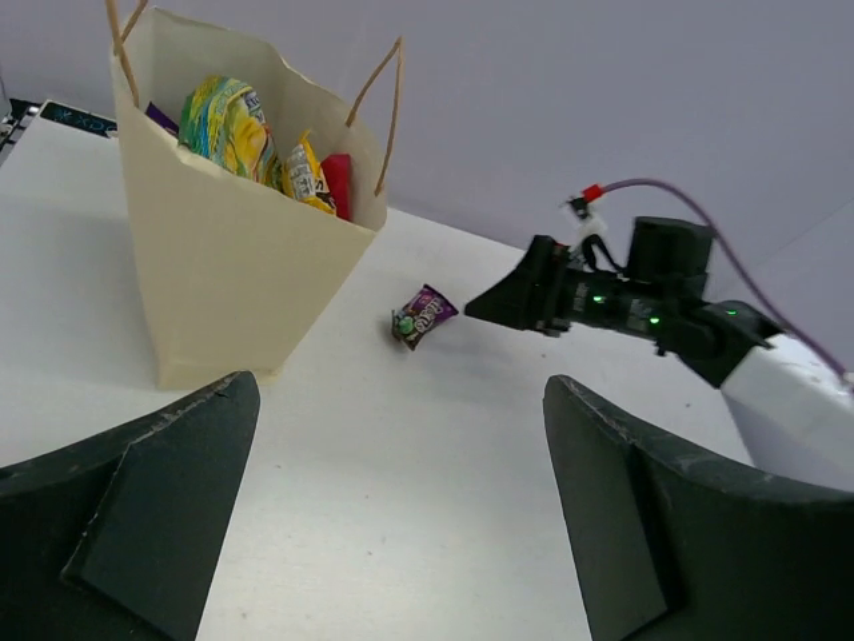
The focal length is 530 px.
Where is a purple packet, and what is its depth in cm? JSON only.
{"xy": [429, 310], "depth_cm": 69.0}
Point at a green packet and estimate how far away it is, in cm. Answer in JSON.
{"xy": [223, 127], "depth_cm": 37.9}
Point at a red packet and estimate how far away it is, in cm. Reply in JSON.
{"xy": [336, 166], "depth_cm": 45.6}
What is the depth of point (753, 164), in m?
0.793
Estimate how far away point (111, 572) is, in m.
0.082
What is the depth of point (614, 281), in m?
0.533
